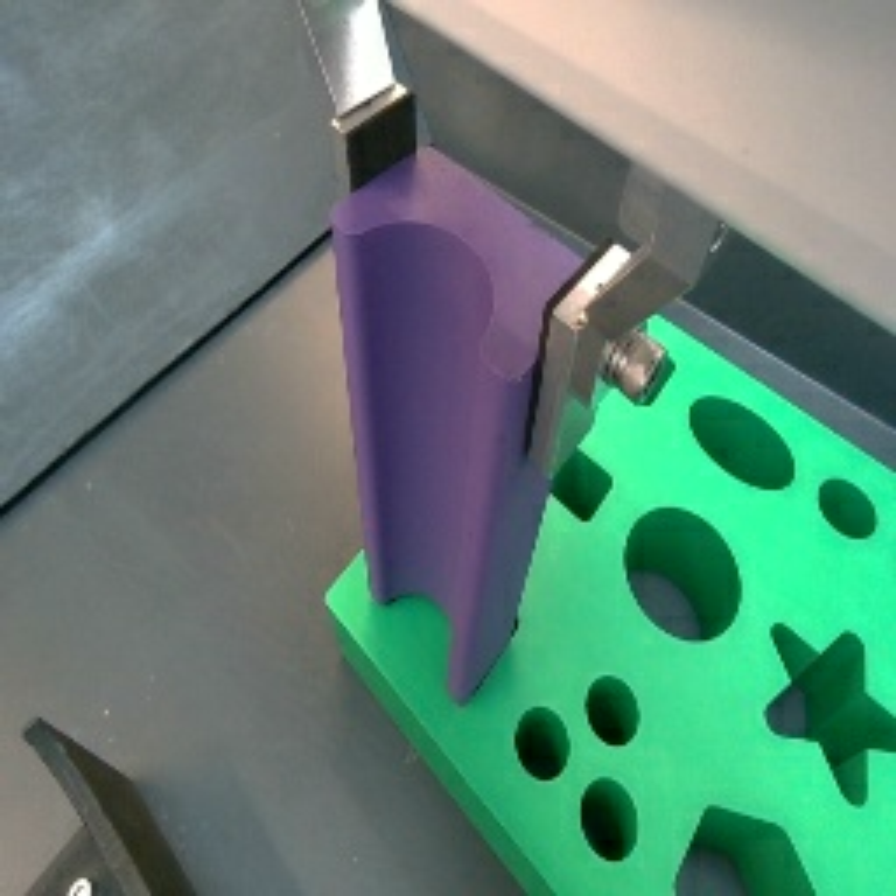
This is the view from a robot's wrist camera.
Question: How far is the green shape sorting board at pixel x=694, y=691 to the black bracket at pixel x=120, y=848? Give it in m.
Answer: 0.229 metres.

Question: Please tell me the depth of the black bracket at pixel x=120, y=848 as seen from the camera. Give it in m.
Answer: 0.200 metres.

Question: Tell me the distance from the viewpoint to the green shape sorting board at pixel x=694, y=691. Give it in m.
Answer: 0.227 metres.

